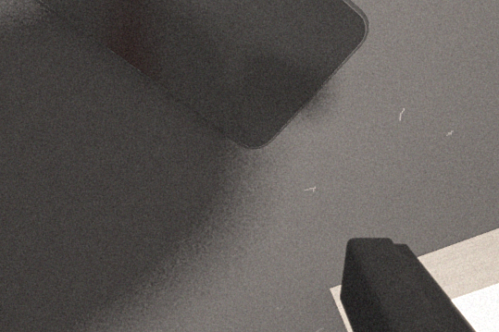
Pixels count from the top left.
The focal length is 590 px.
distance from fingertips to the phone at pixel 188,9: 142 mm
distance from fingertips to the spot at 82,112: 154 mm
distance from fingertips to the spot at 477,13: 201 mm
